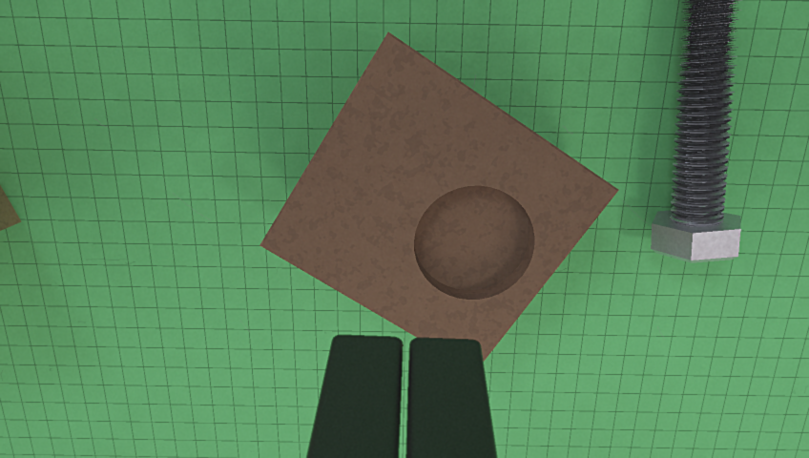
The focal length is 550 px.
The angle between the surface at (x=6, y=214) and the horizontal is 90°.
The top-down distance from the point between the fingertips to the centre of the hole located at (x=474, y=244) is 19 mm.
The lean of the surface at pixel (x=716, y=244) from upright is 90°.
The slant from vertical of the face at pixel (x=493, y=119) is 90°.
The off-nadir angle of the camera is 18°.
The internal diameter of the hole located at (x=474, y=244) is 32 mm.
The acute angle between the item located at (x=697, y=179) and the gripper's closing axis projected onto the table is 83°.
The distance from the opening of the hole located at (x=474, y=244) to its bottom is 6 mm.
